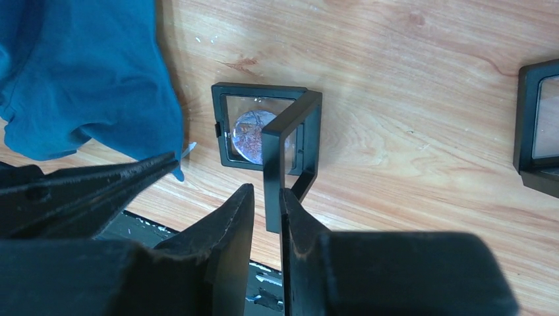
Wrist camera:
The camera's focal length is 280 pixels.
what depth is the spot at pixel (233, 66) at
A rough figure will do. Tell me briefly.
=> The spot at pixel (233, 66) sits 20 centimeters from the camera.
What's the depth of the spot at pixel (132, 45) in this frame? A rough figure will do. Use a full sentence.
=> As far as I can tell, the spot at pixel (132, 45) is 21 centimeters from the camera.
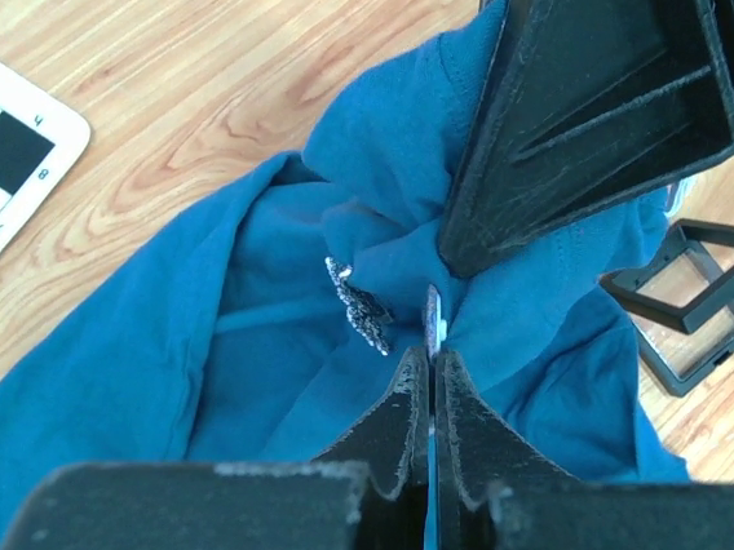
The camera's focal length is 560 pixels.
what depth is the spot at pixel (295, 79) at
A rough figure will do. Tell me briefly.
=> The spot at pixel (295, 79) sits 34 centimeters from the camera.
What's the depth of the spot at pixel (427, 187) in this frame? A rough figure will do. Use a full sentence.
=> As far as I can tell, the spot at pixel (427, 187) is 15 centimeters from the camera.
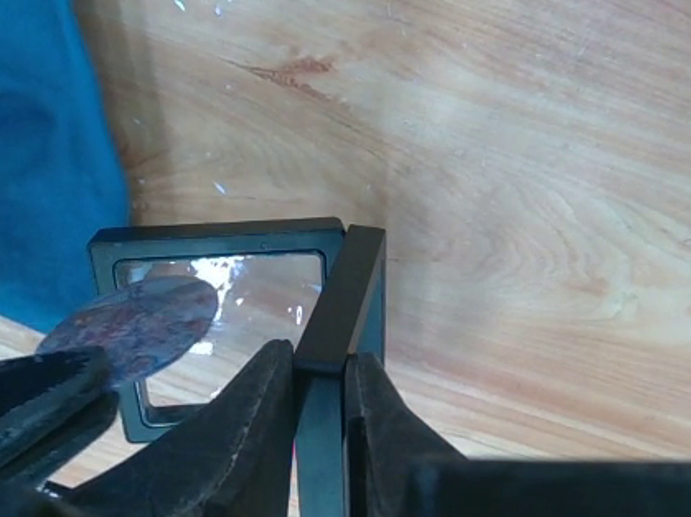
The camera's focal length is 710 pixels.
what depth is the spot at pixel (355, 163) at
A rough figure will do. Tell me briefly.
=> The spot at pixel (355, 163) sits 21 centimeters from the camera.
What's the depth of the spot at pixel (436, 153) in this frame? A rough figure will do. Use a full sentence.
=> As far as I can tell, the spot at pixel (436, 153) is 21 centimeters from the camera.
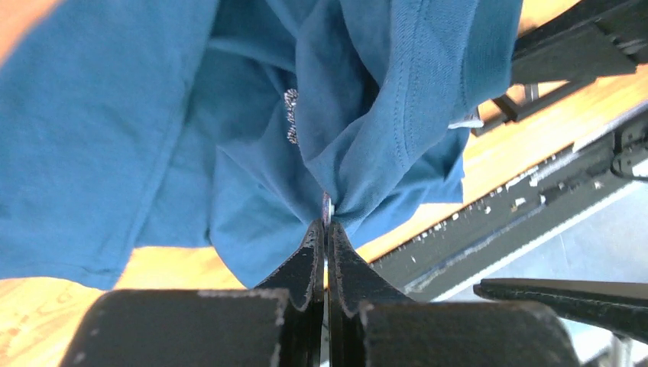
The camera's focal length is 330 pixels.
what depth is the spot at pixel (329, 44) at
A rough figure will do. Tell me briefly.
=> The spot at pixel (329, 44) sits 16 centimeters from the camera.
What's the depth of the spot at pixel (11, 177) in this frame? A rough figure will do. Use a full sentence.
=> As far as I can tell, the spot at pixel (11, 177) is 22 centimeters from the camera.
